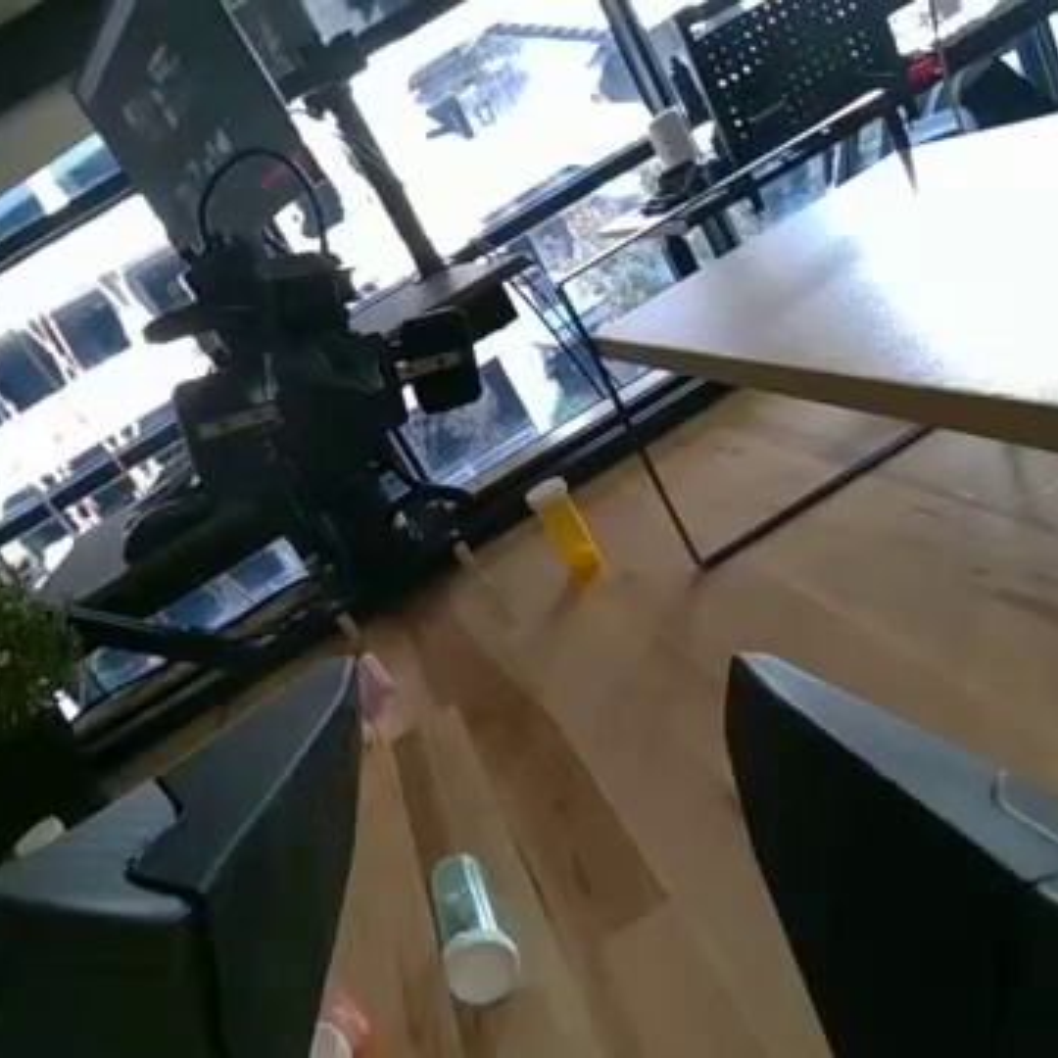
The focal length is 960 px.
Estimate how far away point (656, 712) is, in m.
0.44
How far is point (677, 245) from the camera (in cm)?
261.3
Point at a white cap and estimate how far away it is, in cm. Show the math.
Position in the image: (480, 953)
Edges: (445, 966), (518, 966)
Span in pixels = 518 - 445 = 73 px
Actual span ~ 2.6 cm
Distance = focal length * actual span / span in pixels = 960 * 2.6 / 73 = 34.2 cm
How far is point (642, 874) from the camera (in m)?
0.35
